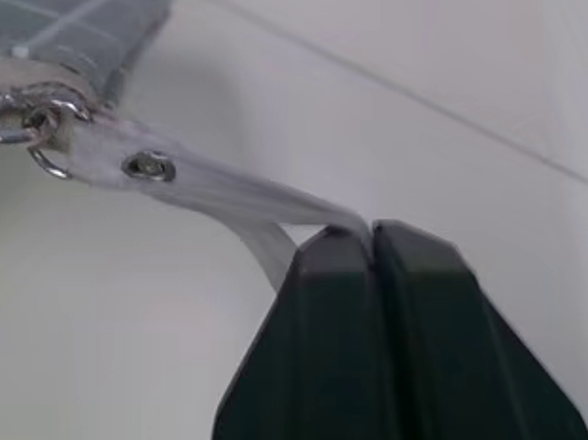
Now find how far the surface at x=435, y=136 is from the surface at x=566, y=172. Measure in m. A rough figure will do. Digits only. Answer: 0.06
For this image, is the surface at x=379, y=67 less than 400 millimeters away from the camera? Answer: Yes
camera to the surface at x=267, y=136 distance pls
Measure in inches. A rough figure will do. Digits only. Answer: 10
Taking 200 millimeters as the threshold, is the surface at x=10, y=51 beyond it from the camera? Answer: No
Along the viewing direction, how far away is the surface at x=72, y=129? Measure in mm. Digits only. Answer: 97
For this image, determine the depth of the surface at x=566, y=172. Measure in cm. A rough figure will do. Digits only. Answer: 30
